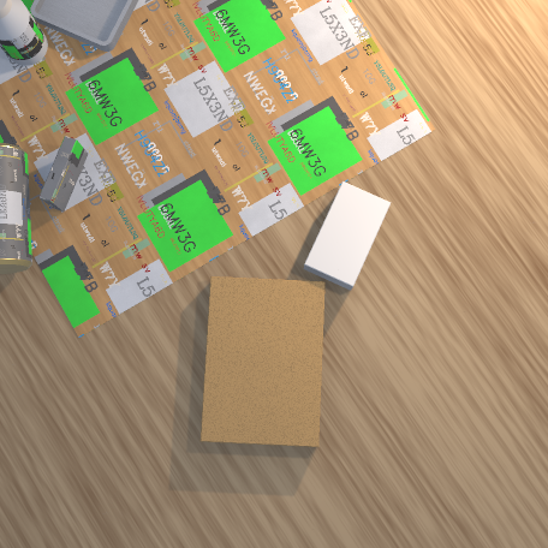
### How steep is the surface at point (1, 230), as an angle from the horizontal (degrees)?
28°

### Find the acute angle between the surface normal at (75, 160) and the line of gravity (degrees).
89°

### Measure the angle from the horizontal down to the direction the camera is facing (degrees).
82°

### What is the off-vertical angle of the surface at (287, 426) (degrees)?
90°

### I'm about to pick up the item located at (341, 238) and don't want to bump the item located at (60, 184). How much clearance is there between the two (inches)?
10in

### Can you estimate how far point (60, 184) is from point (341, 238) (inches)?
11in

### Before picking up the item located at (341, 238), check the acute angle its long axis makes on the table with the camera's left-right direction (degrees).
65°

